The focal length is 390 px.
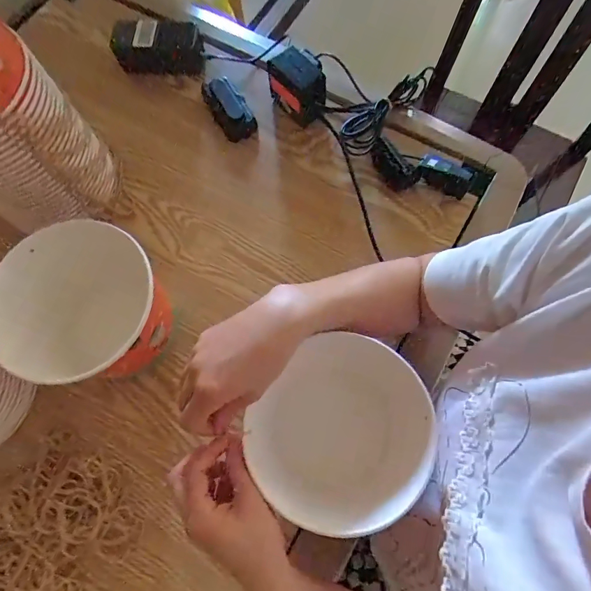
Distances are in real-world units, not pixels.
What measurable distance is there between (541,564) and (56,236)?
499 mm

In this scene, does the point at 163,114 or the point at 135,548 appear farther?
the point at 163,114

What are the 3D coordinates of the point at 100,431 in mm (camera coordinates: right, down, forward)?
(-230, 161, 464)

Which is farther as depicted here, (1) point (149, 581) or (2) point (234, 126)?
(2) point (234, 126)

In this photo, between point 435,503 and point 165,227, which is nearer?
point 435,503

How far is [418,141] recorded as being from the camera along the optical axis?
0.568 m

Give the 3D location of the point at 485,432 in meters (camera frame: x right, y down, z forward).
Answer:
(0.155, 0.112, 0.320)

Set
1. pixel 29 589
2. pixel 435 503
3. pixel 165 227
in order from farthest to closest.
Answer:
pixel 165 227 > pixel 29 589 > pixel 435 503

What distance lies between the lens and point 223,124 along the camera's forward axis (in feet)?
1.985

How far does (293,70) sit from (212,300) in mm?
342

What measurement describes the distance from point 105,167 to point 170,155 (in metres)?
0.094

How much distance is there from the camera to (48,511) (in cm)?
41.7

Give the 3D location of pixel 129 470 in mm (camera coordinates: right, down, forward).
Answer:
(-189, 199, 446)

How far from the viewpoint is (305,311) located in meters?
0.325

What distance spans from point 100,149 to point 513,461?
1.977ft

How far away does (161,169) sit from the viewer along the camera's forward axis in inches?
23.26

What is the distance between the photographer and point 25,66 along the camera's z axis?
0.408 meters

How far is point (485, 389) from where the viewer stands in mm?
335

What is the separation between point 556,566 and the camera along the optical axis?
22.7 cm

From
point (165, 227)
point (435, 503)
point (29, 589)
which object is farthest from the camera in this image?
point (165, 227)

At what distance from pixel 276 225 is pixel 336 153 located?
140 millimetres

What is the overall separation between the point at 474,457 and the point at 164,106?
0.620 meters

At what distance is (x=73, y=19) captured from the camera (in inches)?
27.15
